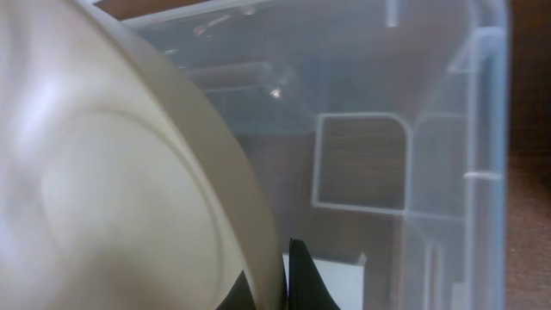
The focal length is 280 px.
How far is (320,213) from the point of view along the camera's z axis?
224mm

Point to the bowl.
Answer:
(113, 189)

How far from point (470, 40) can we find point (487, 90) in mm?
41

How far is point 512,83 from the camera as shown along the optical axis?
0.190 meters

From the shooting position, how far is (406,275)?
0.197 m

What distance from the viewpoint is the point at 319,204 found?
0.741 ft

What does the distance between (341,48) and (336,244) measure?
0.536 ft

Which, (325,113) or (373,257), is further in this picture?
(325,113)

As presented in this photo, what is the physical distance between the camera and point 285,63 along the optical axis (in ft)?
0.853

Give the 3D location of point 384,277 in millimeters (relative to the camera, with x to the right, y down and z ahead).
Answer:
(81, 90, 202)

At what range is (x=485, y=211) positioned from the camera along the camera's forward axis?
185 millimetres

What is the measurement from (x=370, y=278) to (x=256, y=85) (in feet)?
0.625

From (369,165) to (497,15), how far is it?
140 millimetres

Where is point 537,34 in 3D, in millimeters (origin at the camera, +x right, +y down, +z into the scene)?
(180, -81, 189)

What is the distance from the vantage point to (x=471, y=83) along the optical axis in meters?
0.199

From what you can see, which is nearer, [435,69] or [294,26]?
[435,69]

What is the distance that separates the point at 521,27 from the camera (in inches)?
7.59

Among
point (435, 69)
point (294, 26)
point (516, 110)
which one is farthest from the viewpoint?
point (294, 26)
